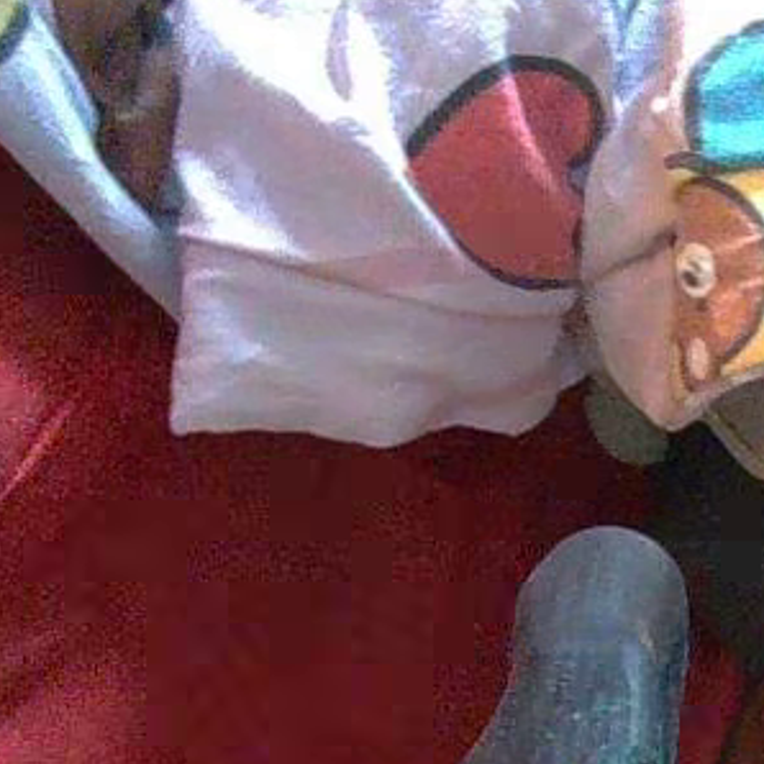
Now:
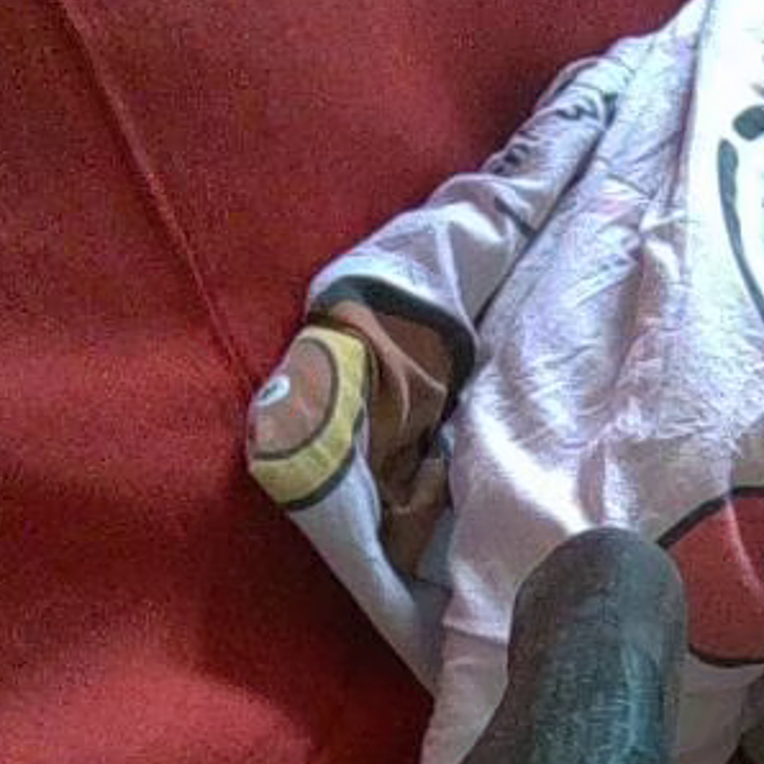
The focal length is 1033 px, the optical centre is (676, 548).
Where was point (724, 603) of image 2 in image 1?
[515, 203]
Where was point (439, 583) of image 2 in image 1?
[176, 196]
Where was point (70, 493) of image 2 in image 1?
out of view
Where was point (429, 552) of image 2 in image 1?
[169, 167]
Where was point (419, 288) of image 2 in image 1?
out of view
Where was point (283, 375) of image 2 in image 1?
out of view
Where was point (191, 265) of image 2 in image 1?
out of view
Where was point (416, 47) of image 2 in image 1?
out of view
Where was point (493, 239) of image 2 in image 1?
out of view
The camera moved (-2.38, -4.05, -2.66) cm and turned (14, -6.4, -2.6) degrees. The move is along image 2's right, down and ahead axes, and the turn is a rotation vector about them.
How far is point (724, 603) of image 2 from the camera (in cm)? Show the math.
In image 1: (515, 203)
Lens distortion: small
Corrected for the turn = (515, 203) rotated by (-14, 6.4, 2.6) degrees = (646, 466)
Disparity in y = 466 - 603 = -137 px
Pixels from centre = 466 - 548 = -82 px
Depth = (focal length * move down - pixels from centre * move ahead) / disparity = (1033 * (-4.05) - (-82) * (-2.66)) / (-137) = (-4183.65 - 218.12) / (-137) = -4401.77 / (-137) = 32.1 cm
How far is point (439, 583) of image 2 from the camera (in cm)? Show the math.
In image 1: (176, 196)
Lens distortion: small
Corrected for the turn = (176, 196) rotated by (-14, 6.4, 2.6) degrees = (342, 453)
Disparity in y = 453 - 583 = -130 px
Pixels from centre = 453 - 548 = -95 px
Depth = (focal length * move down - pixels from centre * move ahead) / disparity = (1033 * (-4.05) - (-95) * (-2.66)) / (-130) = (-4183.65 - 252.7) / (-130) = -4436.35 / (-130) = 34.1 cm
